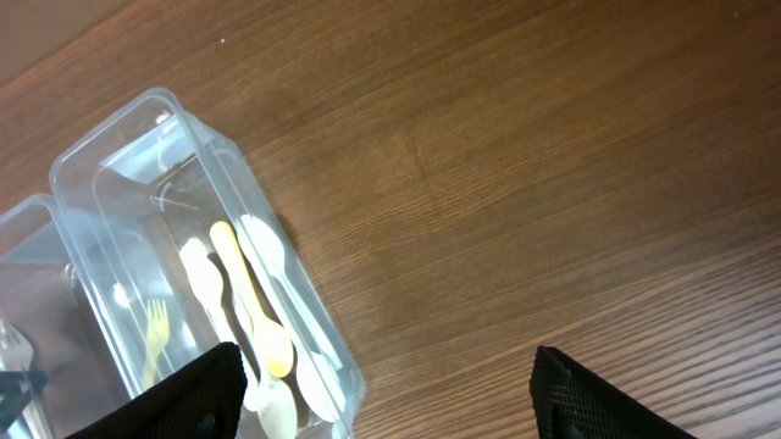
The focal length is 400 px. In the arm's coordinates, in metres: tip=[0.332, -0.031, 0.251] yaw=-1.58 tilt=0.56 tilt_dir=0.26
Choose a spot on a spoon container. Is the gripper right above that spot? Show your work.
Spoon container: at (122, 159)
Going straight down, the gripper lands at: (436, 288)
Gap right in the image ≈ -0.279 m
Gap up in the image ≈ 0.113 m
Image right, in the arm's axes = (cos(yaw), sin(yaw)) = (cos(-1.58), sin(-1.58)) = (-0.009, -1.000)
Image up, in the arm's axes = (-sin(yaw), cos(yaw)) = (1.000, -0.009)
Move = gap right × image right + gap up × image up = -0.279 × (-0.009, -1.000) + 0.113 × (1.000, -0.009) = (0.116, 0.278) m
New position = tip + move = (0.332, -0.031) + (0.116, 0.278) = (0.448, 0.247) m
Distance to move = √(0.116² + 0.278²) = 0.301 m
Lined up (within 0.02 m)? 0.301 ≥ 0.02, so no
